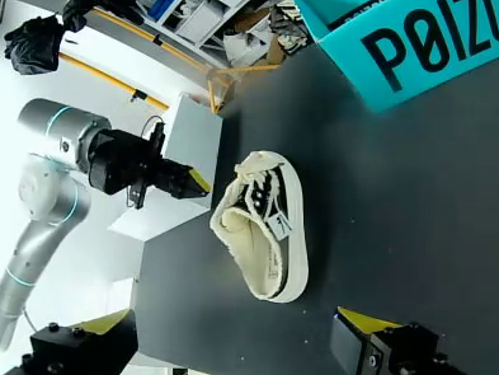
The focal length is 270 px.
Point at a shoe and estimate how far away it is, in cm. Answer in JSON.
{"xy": [266, 223], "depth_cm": 34.4}
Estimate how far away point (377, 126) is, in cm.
33.4
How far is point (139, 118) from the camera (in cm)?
201.2
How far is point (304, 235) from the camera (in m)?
0.379
